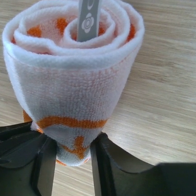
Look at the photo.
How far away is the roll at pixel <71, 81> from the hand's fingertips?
8.2 cm

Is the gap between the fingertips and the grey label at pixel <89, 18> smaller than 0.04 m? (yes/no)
no

